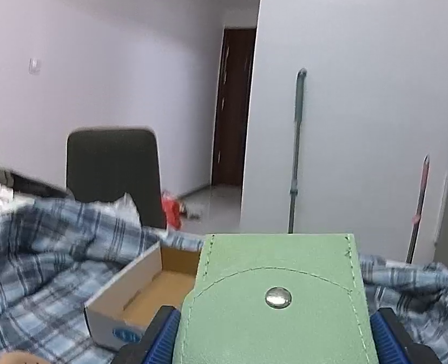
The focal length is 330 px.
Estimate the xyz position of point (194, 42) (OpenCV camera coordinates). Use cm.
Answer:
(-37.7, -161.3, 358.8)

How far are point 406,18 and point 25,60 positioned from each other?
78.66 inches

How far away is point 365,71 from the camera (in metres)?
1.324

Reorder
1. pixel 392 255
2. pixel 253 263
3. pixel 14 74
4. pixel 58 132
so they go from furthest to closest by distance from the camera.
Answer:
pixel 58 132
pixel 14 74
pixel 392 255
pixel 253 263

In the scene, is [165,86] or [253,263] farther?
[165,86]

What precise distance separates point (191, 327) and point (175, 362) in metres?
0.015

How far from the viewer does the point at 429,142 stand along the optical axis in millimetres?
1255

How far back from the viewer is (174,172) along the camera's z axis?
360.5 cm

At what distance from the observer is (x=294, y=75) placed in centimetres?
144.3

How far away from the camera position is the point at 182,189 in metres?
3.840

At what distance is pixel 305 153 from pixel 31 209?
1.234 m

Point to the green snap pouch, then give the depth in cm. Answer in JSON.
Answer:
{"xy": [280, 351], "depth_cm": 9.6}

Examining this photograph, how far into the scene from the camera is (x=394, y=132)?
1.310m

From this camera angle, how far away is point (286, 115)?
148.0 centimetres

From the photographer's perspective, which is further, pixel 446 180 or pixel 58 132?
pixel 58 132

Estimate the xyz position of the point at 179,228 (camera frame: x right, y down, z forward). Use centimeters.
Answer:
(-39.2, 39.6, 285.9)

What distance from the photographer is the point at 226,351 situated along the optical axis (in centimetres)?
9.8

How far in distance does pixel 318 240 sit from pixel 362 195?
4.523 ft
